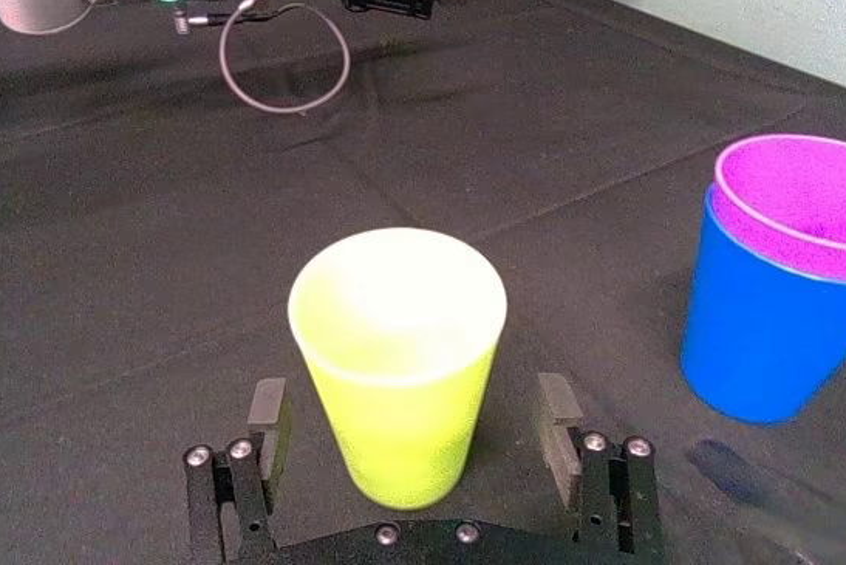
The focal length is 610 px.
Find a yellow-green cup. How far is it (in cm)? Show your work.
Location: (398, 356)
Endpoints: (351, 474), (418, 229)
Span in pixels = sqrt((418 - 351)^2 + (474 - 229)^2) = 254 px
Actual span: about 8.7 cm
Distance = focal length * actual span / span in pixels = 610 * 8.7 / 254 = 20.9 cm
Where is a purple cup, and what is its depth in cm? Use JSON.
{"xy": [800, 191], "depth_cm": 22.3}
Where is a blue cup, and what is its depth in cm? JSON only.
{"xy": [750, 341], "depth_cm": 20.4}
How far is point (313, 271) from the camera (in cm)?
19.3
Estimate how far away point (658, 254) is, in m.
0.308
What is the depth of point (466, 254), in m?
0.195
